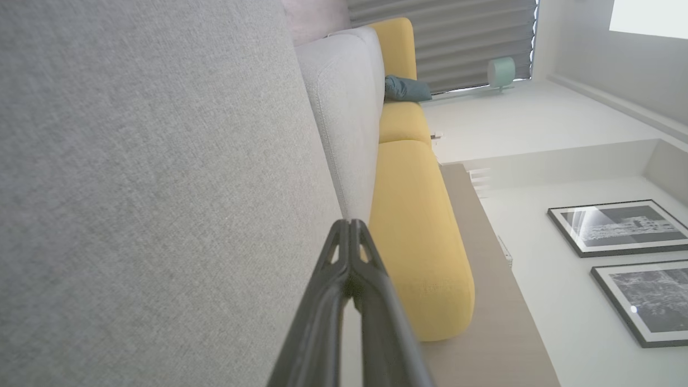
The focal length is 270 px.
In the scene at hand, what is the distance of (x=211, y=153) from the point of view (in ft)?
0.600

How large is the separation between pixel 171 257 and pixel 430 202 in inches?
41.66

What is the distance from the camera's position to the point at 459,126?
2.571m

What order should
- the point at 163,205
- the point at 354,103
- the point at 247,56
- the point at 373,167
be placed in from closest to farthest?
the point at 163,205 < the point at 247,56 < the point at 354,103 < the point at 373,167

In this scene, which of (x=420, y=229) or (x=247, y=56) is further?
(x=420, y=229)

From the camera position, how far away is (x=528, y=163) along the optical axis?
1925 mm

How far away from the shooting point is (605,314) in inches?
43.45

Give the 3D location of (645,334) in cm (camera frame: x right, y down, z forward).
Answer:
(120.2, 55.9, 97.2)

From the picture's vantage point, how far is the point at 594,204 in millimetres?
1692

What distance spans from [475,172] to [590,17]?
7.370 feet

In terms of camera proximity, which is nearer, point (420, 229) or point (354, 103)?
point (354, 103)

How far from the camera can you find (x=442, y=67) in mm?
3478

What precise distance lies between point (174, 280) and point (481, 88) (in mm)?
4007

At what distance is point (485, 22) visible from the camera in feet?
10.364

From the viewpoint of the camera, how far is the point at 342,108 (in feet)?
2.254

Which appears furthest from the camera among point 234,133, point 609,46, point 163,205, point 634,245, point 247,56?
point 609,46

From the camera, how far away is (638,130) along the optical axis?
1.860 metres

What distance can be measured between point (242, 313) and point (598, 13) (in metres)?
3.820

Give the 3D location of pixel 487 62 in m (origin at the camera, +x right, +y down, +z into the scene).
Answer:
(1.789, -1.633, 3.370)

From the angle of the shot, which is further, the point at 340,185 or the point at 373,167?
the point at 373,167

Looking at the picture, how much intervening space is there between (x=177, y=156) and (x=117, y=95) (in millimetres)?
40

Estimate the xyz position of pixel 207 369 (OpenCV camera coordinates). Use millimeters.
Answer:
(-85, 109, 162)

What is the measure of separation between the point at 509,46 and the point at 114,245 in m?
4.176
